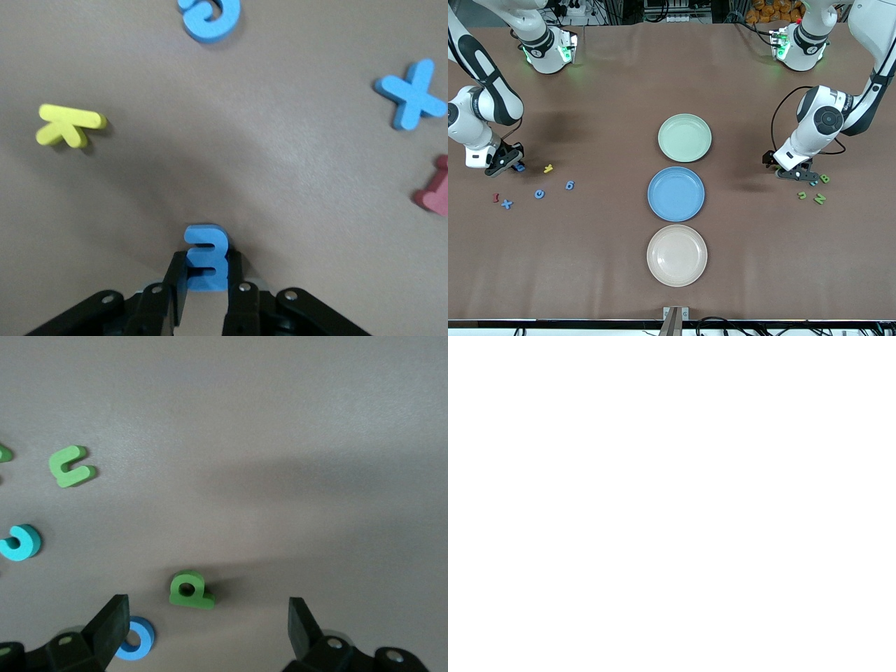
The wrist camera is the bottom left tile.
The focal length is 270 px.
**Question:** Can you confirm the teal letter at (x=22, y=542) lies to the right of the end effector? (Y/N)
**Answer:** N

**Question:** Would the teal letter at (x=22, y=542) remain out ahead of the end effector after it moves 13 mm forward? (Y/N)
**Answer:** Y

